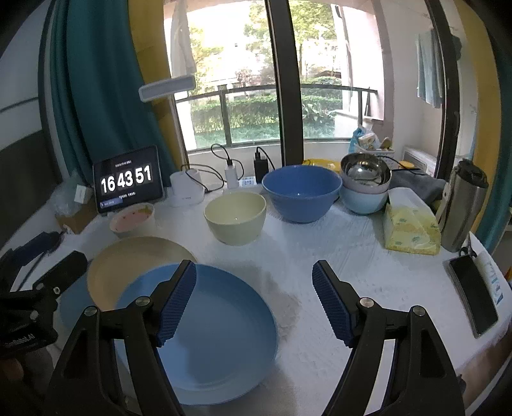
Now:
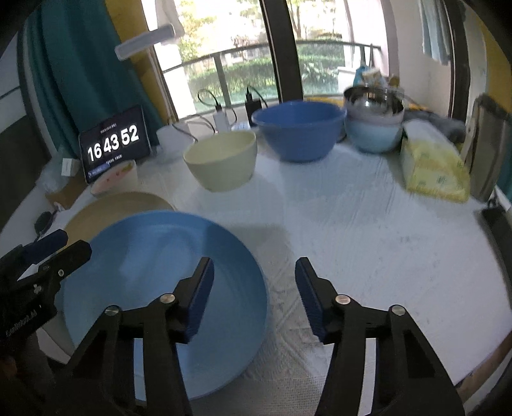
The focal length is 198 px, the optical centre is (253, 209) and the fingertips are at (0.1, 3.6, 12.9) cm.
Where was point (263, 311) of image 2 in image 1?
[274, 341]
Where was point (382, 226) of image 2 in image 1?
[361, 280]
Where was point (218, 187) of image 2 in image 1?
[232, 242]
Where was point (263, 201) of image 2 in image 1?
[270, 258]
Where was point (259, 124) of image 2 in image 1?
[269, 192]
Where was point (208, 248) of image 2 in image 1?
[228, 294]
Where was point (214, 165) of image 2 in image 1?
[231, 226]
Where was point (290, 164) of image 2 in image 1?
[291, 224]
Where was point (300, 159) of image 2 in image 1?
[300, 221]
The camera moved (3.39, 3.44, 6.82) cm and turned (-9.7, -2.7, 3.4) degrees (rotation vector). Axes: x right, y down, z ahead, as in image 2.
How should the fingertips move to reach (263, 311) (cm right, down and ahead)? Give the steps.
In image 1: (274, 341)
Lens distortion: too large to triangulate
Depth ≈ 14.4 cm
Right of the camera ≈ 0.9 cm
Down from the camera ≈ 8.3 cm
From the fingertips = (right, down, depth) - fingertips = (0.9, 8.3, 14.4) - (0.1, 3.6, 12.9) = (0.8, 4.7, 1.5) cm
Is that point where the fingertips would close? no
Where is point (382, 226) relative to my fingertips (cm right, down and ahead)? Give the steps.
In image 1: (361, 280)
Lens distortion: too large to triangulate
Depth ≈ 19.1 cm
Right of the camera ≈ 14.8 cm
Down from the camera ≈ 2.0 cm
From the fingertips = (right, down, depth) - fingertips = (14.8, 2.0, 19.1) - (0.1, 3.6, 12.9) = (14.7, -1.6, 6.2) cm
Is that point where the fingertips would close? no
